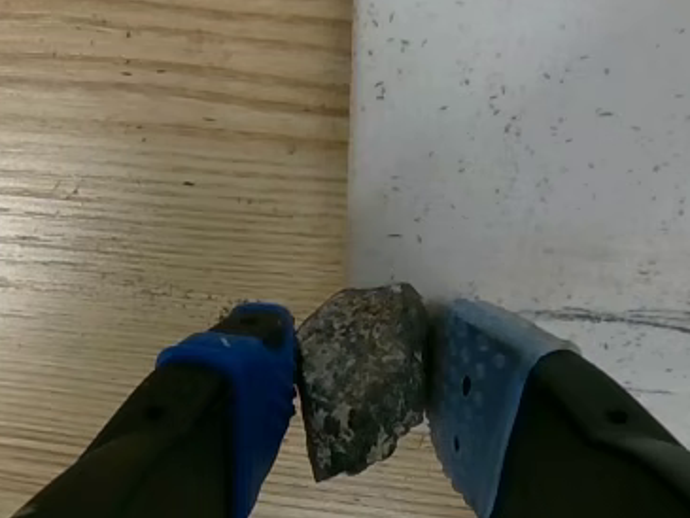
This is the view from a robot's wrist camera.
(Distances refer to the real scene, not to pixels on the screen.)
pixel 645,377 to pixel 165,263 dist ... 8.1 cm.
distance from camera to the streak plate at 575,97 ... 9.9 cm.
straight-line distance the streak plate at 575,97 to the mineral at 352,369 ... 5.4 cm.
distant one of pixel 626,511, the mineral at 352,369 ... The mineral at 352,369.
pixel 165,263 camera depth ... 13.0 cm.
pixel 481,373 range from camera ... 11.7 cm.
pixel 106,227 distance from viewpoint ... 12.8 cm.
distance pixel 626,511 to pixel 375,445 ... 4.7 cm.
